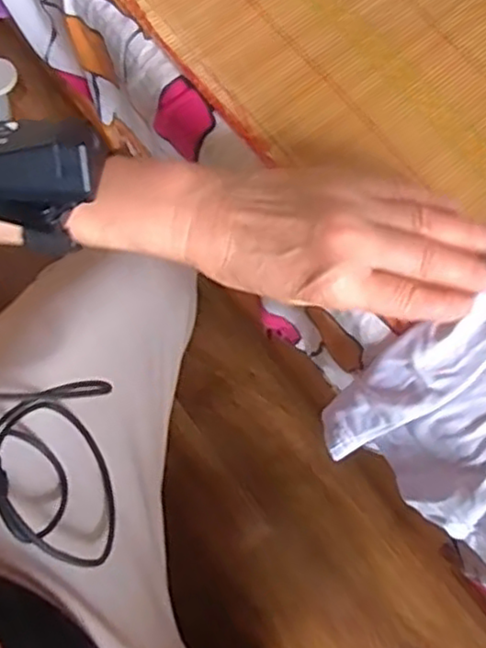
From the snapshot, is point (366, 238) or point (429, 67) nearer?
point (366, 238)

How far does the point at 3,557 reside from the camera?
45.7 centimetres

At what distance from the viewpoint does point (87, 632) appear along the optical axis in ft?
1.56

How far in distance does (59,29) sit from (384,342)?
0.35 m

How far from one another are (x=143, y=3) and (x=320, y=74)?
126 mm

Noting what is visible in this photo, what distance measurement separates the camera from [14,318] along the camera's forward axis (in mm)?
616

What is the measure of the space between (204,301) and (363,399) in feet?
1.41

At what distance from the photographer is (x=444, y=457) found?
1.250 feet

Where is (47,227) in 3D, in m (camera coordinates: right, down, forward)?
(-0.088, -0.045, 0.307)

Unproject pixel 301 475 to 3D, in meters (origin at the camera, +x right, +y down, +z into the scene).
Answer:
(0.066, 0.159, 0.761)

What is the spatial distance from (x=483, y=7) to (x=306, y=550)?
0.57m

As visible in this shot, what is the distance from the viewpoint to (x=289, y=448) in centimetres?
76.1

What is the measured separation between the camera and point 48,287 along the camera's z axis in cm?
63.4

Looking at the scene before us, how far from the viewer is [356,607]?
0.73 m

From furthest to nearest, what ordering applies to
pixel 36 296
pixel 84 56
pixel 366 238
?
pixel 36 296 > pixel 84 56 > pixel 366 238

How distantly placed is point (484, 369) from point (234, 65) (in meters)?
0.23

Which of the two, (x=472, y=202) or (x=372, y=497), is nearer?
(x=472, y=202)

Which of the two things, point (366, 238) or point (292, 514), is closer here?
point (366, 238)

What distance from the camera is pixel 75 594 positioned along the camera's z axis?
1.582 ft

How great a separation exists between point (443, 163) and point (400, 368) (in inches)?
4.94

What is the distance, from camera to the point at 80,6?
1.451ft

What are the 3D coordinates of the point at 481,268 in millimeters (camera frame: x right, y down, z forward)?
(125, -29, 344)

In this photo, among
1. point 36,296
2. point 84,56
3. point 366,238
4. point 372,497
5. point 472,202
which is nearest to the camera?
point 366,238
